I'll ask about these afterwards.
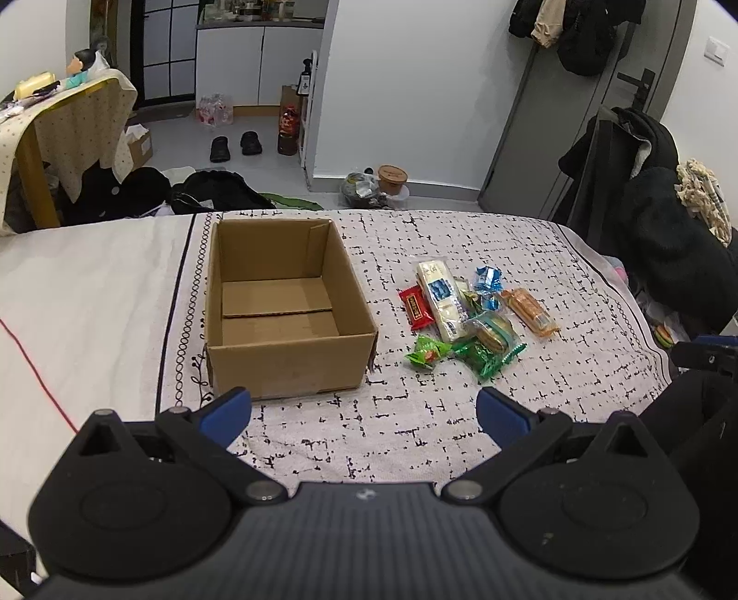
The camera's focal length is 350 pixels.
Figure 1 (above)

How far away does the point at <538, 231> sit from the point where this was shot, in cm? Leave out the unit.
70
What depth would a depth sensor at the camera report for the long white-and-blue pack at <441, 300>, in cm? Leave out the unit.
45
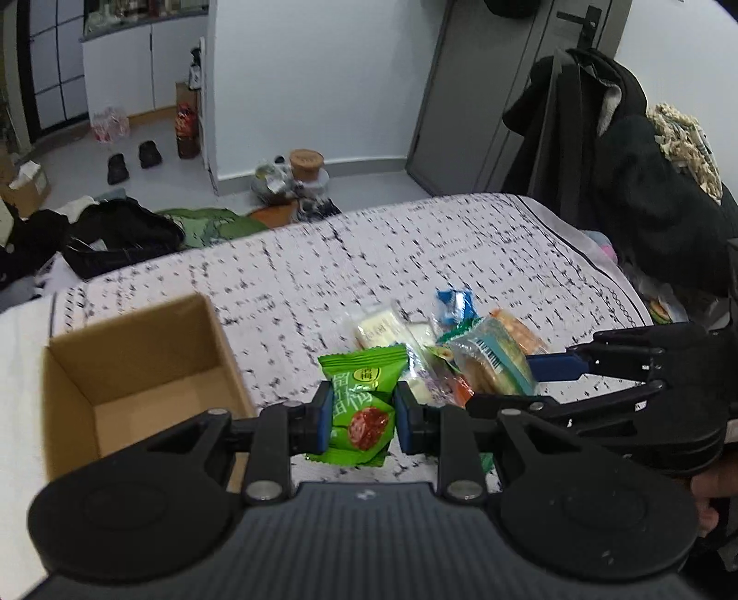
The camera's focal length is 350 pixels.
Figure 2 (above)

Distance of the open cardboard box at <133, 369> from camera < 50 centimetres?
yes
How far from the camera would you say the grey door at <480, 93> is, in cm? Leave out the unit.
110
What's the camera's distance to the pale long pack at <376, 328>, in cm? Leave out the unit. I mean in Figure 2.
31
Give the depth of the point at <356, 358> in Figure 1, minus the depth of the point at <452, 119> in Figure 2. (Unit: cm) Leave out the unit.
-96
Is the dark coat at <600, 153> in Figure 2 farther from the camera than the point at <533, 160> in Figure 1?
no
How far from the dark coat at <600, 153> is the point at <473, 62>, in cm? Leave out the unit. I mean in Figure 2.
90
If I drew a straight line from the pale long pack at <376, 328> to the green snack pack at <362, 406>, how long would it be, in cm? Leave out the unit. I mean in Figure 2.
17
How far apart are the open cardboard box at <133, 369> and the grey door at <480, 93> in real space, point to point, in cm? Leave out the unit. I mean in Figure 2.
140
